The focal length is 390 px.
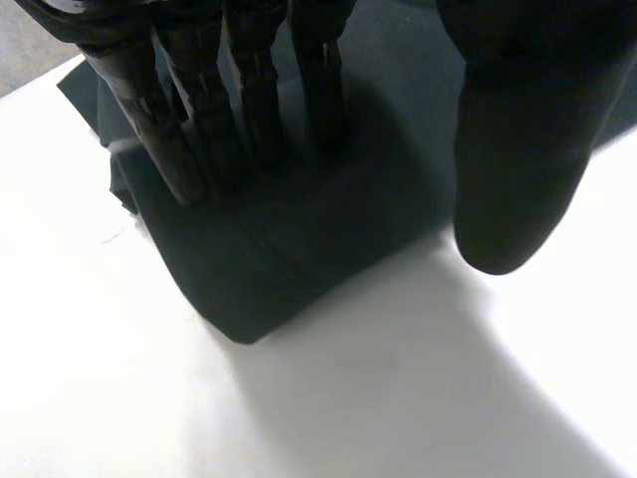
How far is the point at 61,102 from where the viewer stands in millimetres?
574

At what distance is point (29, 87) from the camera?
626 millimetres

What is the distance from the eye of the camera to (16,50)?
23.83 inches
